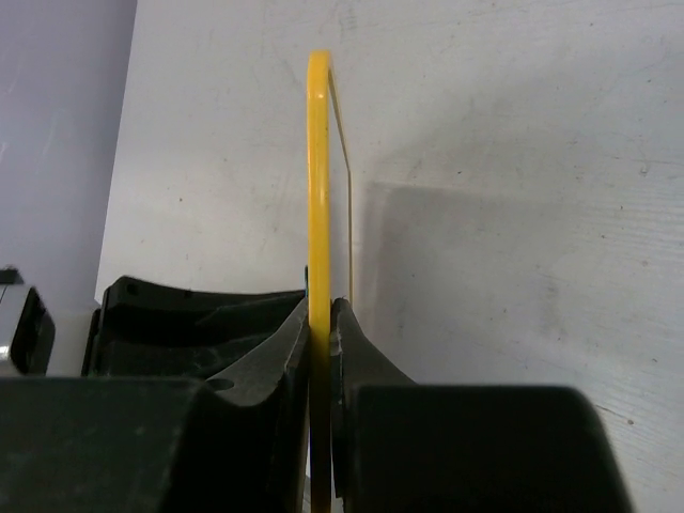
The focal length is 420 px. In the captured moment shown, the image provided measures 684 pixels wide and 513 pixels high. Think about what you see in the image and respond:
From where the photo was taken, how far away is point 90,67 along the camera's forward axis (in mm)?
686

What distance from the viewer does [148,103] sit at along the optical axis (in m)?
0.629

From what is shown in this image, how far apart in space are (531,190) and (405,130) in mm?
109

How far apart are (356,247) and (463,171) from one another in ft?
0.345

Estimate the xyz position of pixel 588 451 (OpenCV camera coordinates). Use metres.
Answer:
(0.019, 0.014, 0.032)

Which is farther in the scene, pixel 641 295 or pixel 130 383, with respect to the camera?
pixel 641 295

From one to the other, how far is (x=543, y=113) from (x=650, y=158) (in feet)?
0.211

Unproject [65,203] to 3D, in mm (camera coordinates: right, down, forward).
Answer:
(-470, -101, 703)

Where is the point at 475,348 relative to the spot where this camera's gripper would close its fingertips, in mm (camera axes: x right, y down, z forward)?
(93, 40, 124)

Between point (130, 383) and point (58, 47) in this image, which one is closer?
point (130, 383)

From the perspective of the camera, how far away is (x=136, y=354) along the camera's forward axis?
219 millimetres

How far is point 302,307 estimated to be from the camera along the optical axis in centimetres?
13.6

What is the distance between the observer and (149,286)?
0.249 meters

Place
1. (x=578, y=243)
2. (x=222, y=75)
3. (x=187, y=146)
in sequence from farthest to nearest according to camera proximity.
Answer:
1. (x=187, y=146)
2. (x=222, y=75)
3. (x=578, y=243)

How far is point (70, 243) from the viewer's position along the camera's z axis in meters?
0.722

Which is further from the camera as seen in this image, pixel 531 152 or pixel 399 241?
pixel 399 241

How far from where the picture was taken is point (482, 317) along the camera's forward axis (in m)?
0.271

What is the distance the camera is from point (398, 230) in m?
0.319

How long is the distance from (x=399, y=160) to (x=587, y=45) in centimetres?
13.7

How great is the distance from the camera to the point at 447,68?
0.979 feet

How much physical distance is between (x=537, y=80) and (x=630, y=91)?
0.052 m

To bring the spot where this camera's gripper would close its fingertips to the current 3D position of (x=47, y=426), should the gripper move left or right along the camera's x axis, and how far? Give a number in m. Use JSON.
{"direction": "left", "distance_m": 0.017}

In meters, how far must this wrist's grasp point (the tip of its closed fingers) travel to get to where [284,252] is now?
0.260

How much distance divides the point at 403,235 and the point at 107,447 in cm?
29.3

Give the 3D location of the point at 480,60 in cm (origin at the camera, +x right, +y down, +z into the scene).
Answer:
(9.4, -13.8, 28.2)

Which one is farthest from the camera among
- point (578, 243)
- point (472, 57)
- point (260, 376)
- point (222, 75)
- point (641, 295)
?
point (222, 75)

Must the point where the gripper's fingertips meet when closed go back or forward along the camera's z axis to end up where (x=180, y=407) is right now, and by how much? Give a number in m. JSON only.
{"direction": "back", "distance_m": 0.112}
